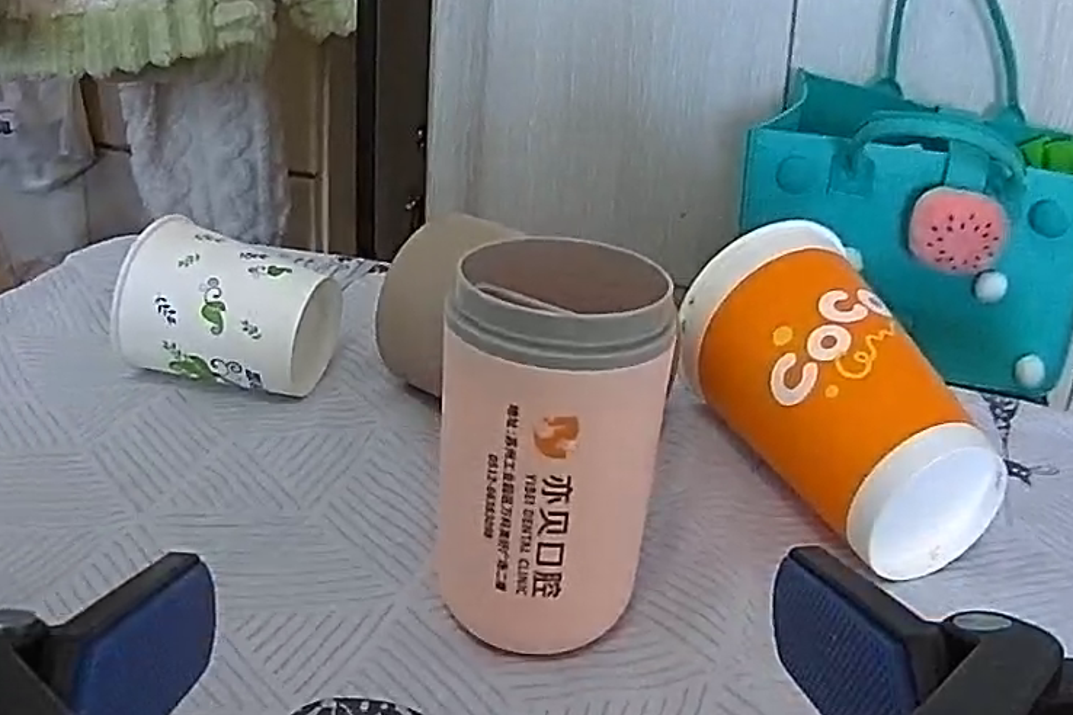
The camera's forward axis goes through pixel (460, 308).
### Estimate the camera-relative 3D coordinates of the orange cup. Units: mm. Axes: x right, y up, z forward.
[111, -6, 394]

